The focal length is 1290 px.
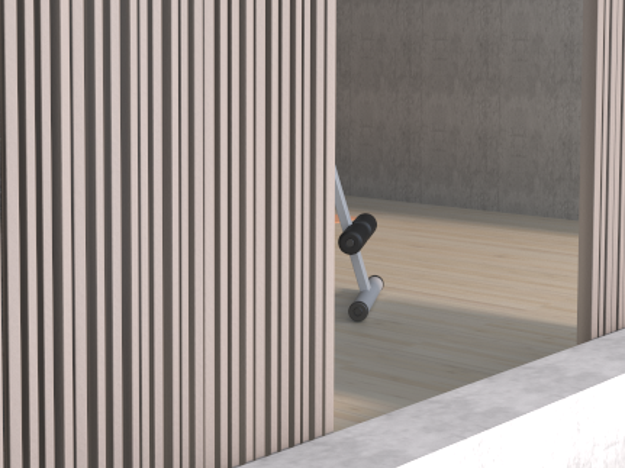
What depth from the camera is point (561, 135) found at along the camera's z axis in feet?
21.6

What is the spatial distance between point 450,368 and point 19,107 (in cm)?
219

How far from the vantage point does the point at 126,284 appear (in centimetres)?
189

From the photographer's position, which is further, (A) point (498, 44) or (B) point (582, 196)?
(A) point (498, 44)

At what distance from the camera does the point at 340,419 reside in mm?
3206

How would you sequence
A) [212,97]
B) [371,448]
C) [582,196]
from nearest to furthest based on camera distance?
[212,97] < [371,448] < [582,196]

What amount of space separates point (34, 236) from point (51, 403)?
24cm

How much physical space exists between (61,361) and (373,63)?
223 inches

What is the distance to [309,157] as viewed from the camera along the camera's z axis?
84.6 inches

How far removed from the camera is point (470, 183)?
22.9 feet

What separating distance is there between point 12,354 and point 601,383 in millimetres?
1293

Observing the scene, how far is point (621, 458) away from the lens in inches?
105

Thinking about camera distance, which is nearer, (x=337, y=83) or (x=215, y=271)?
(x=215, y=271)

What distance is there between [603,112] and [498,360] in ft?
3.56

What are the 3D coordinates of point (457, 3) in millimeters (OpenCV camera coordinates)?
(781, -1242, 6897)

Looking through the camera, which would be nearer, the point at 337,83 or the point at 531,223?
the point at 531,223

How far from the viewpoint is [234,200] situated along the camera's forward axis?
2023 mm

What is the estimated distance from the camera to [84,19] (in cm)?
182

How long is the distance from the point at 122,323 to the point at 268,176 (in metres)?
0.36

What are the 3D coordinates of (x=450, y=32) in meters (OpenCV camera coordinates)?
(0.75, -1.09, 6.95)

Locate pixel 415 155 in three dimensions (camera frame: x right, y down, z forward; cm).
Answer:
(57, -44, 720)

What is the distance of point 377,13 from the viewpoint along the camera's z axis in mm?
7247

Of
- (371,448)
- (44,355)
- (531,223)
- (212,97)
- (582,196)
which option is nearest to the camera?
(44,355)
